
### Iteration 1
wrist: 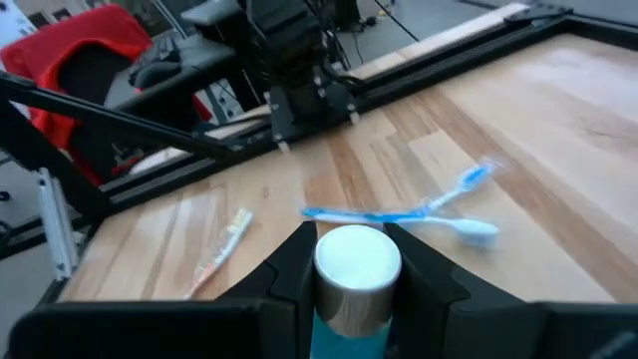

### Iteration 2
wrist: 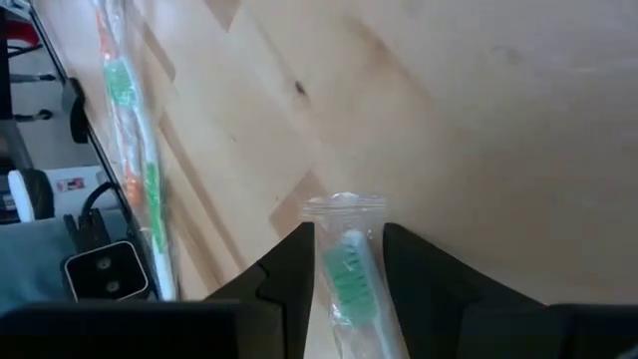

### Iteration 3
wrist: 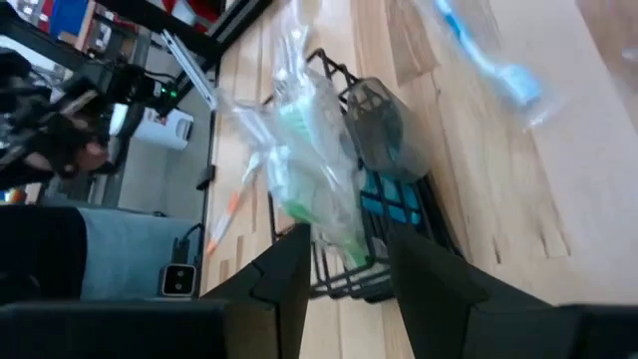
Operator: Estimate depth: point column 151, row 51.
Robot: 3.241 m
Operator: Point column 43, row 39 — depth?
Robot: 0.601 m
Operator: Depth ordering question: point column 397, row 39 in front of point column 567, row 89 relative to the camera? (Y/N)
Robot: N
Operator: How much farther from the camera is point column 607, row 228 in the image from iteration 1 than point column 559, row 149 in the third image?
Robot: 0.029 m
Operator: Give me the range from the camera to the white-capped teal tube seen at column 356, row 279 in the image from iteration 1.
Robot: 0.077 m
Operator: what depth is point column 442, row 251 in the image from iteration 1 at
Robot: 0.253 m
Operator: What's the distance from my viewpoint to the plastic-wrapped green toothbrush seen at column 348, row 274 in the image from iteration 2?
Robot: 0.117 m
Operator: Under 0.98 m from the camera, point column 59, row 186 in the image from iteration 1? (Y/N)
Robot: Y
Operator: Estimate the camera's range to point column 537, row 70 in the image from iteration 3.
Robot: 0.212 m
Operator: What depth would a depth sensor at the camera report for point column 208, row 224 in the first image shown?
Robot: 0.392 m
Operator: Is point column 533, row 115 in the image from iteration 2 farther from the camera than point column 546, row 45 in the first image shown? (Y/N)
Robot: N
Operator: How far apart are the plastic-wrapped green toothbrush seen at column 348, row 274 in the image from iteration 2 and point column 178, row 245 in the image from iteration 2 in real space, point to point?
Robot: 0.143 m
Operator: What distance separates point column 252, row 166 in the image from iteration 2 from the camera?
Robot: 0.146 m
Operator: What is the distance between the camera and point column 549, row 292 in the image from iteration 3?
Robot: 0.180 m
